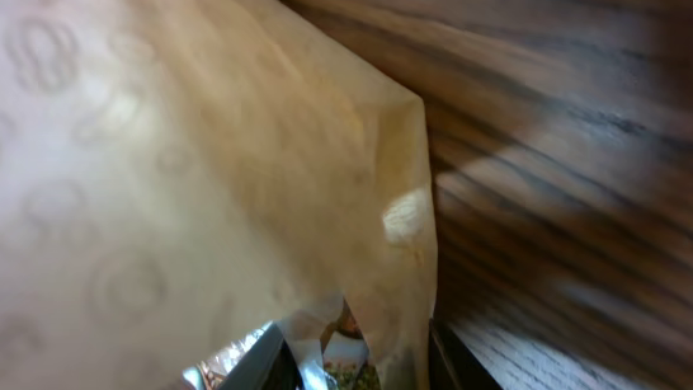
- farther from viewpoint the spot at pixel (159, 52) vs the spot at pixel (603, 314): the spot at pixel (159, 52)
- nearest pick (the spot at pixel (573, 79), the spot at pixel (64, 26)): the spot at pixel (573, 79)
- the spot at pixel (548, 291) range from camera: 86 millimeters
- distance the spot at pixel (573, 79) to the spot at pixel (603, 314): 47 millimeters
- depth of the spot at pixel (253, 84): 95 millimeters
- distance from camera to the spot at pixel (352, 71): 93 millimeters
